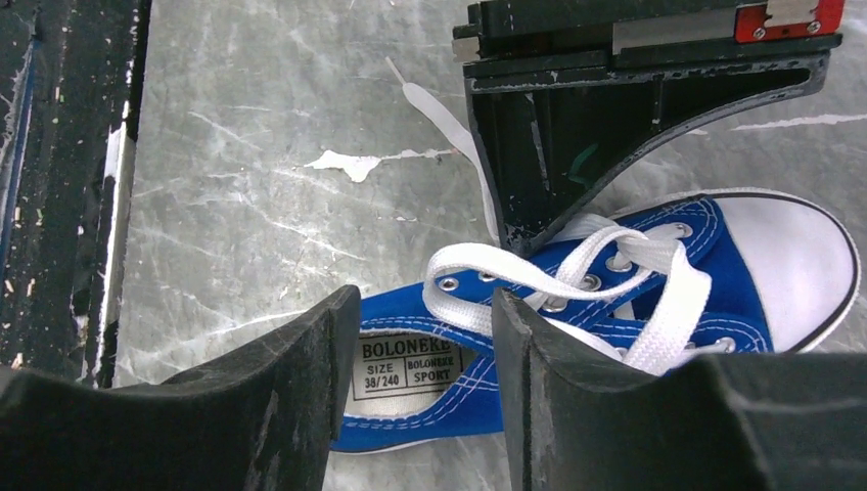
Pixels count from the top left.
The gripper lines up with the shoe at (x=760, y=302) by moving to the right.
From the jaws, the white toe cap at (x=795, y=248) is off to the right as seen in the photo.
